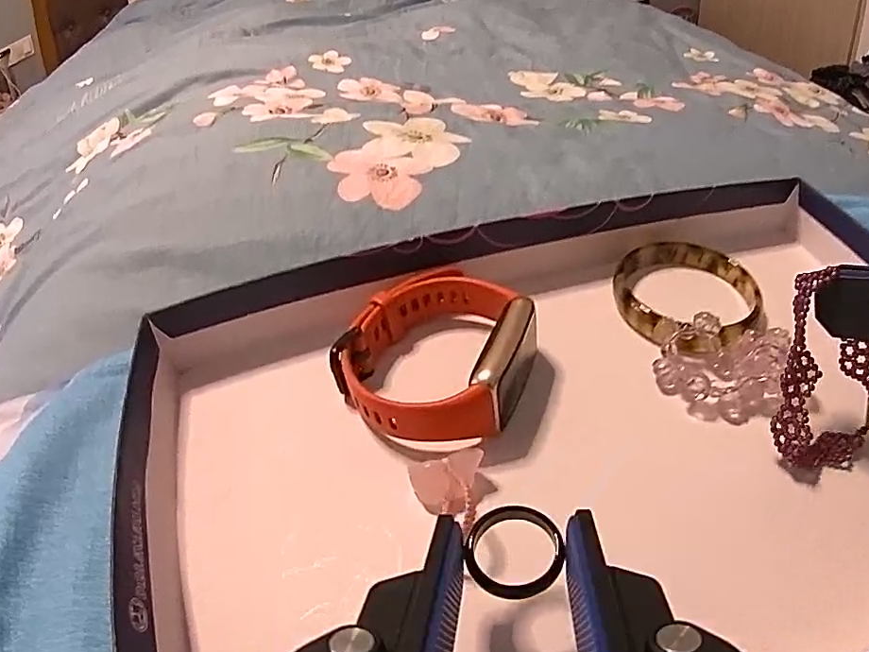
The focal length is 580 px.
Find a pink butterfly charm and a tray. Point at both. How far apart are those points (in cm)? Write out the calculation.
Pink butterfly charm: at (444, 483), depth ≈ 16.0 cm
Tray: at (260, 505), depth ≈ 16.4 cm
Difference across the image ≈ 5.9 cm
Depth difference = 16.4 - 16.0 = 0.4 cm
Total distance = √(difference across the image² + depth difference²) = √(5.9² + 0.4²) = 5.9 cm
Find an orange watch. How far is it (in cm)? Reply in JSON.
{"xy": [481, 410], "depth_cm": 16.8}
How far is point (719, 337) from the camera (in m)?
0.201
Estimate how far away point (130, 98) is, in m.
0.611
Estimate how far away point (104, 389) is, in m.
0.192
